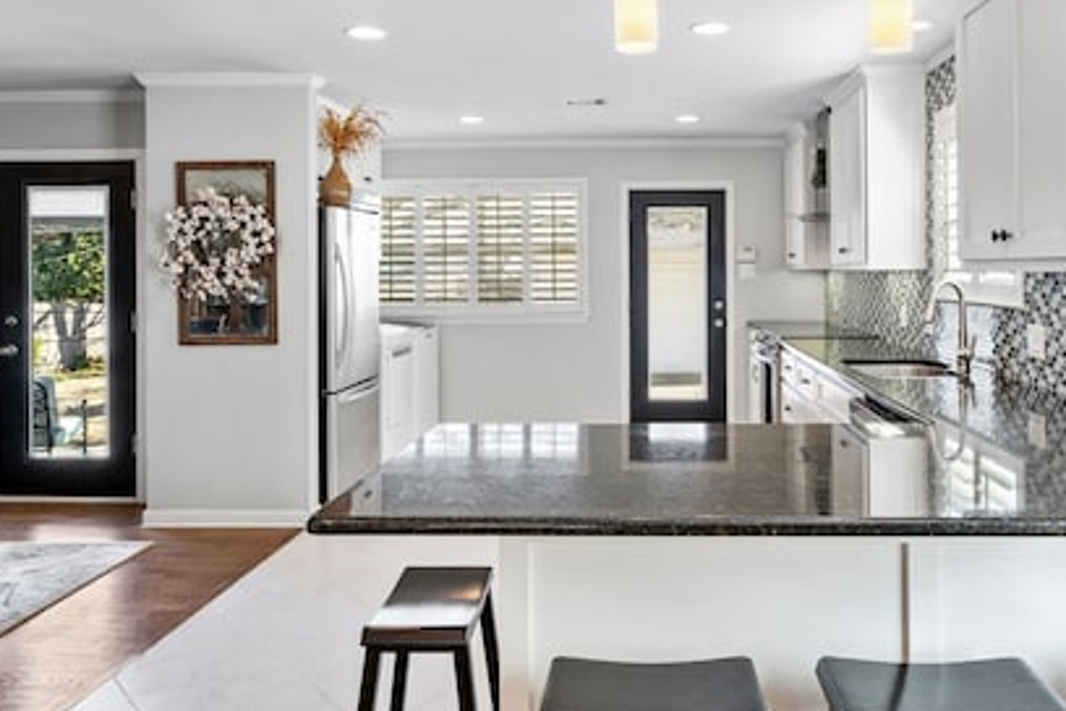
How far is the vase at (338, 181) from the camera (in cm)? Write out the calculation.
Opposite edges: (336, 156), (336, 206)
Real span ≈ 26.0 cm
Span in pixels = 206 − 156 = 50 px
Focal length ≈ 980 px
Distance = focal length × real span / span in pixels = 980 × 26.0 / 50 = 509.6 cm
